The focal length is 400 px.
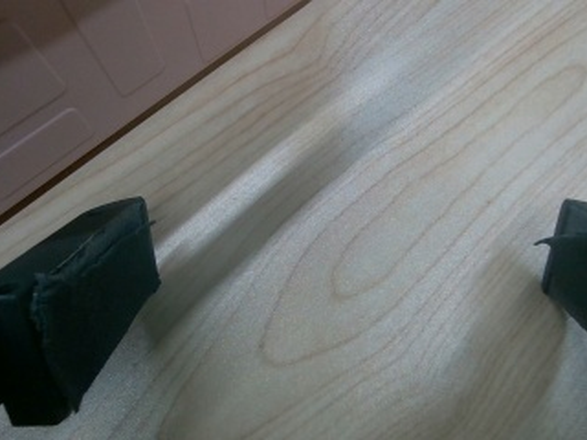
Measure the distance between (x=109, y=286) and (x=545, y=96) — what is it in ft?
0.406

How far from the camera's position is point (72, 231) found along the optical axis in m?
0.071

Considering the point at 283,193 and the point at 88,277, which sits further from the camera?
the point at 283,193

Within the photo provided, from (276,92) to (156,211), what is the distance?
48mm

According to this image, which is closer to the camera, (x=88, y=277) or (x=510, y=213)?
(x=88, y=277)

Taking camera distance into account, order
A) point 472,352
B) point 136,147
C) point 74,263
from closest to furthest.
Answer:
point 74,263 < point 472,352 < point 136,147

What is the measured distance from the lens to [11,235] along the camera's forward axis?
0.105m

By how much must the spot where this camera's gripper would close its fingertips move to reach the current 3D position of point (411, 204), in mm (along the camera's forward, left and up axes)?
(-9, -14, 6)

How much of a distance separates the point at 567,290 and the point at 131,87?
111mm

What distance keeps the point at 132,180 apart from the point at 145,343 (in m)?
0.043

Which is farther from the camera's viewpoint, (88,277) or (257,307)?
(257,307)

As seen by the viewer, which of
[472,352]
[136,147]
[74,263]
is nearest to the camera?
[74,263]

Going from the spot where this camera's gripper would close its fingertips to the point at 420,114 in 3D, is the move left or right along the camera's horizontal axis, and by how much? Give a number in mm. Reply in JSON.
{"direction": "right", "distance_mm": 19}

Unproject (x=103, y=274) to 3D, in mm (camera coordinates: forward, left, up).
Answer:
(69, 32, -9)

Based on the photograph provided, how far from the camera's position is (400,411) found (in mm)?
83

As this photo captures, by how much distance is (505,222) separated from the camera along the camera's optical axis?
0.098 m

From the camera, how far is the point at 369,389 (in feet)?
0.281

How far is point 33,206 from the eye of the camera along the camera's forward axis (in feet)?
0.353

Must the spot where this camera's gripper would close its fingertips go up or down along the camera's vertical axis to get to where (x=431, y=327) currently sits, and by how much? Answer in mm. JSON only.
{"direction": "down", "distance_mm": 23}

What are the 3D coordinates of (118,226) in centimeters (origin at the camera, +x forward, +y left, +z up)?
(7.6, 3.2, -0.1)

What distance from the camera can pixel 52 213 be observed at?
0.106 m

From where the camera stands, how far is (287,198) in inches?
4.10

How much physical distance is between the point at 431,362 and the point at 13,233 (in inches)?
4.21

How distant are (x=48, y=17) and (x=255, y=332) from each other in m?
0.076

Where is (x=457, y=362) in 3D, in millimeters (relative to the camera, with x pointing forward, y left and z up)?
(86, -37, -32)

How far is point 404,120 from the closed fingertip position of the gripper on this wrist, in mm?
34

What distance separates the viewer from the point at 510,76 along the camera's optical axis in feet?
0.380
